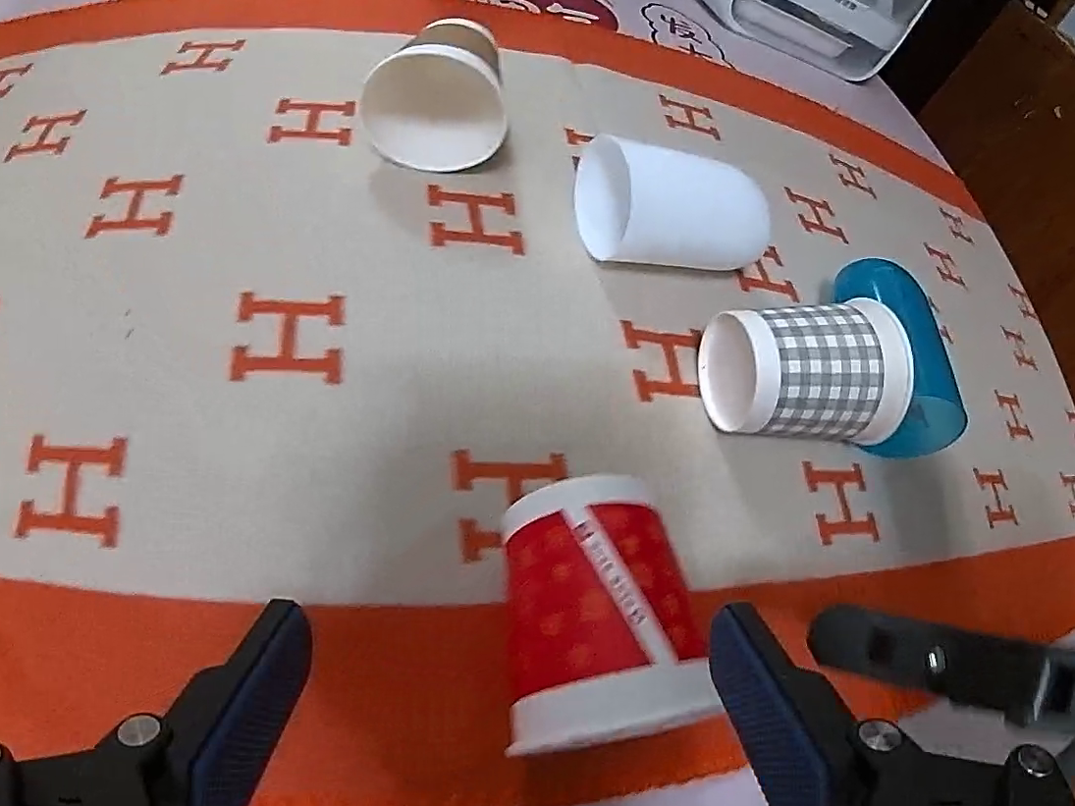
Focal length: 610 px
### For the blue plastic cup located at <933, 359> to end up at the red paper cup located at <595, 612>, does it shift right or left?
Left.

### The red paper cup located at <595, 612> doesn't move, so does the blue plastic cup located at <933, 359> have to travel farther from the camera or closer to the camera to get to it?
Closer.

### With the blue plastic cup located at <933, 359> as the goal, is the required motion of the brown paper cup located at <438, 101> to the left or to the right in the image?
Right.

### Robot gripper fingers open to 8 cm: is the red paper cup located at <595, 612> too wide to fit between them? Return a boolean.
False

